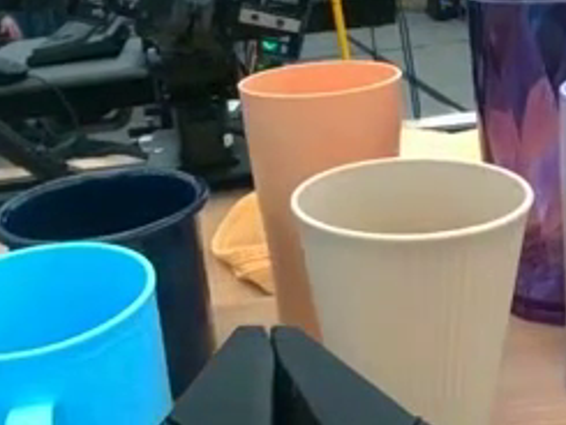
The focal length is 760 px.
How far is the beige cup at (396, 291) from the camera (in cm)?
25.5
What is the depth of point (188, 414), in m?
0.08
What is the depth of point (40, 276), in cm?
30.3
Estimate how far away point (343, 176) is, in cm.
29.9
